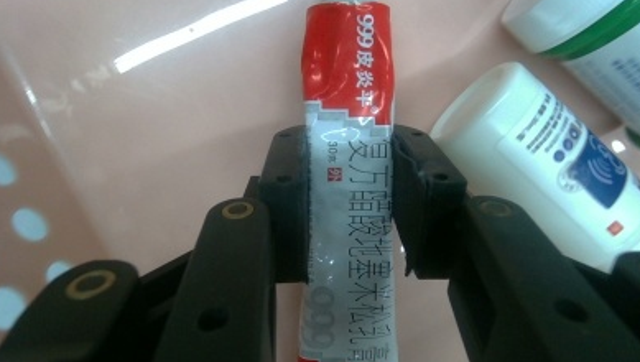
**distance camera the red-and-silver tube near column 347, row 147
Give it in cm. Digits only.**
9.0

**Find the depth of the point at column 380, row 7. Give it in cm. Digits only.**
8.6

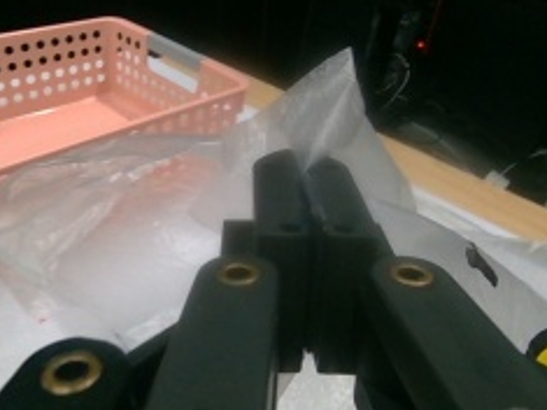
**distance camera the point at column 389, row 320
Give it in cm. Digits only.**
6.5

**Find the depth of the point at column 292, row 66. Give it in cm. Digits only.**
153.7

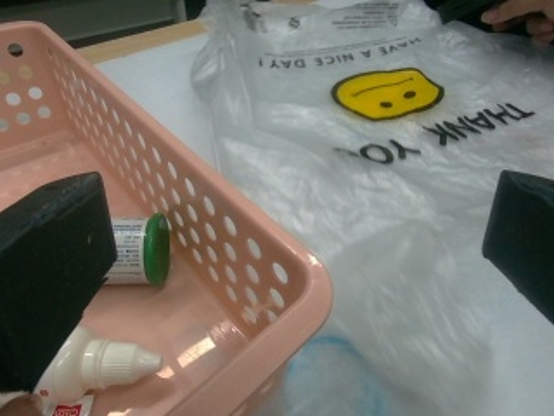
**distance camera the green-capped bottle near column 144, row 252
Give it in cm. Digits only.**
18.5

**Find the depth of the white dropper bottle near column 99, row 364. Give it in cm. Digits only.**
15.6

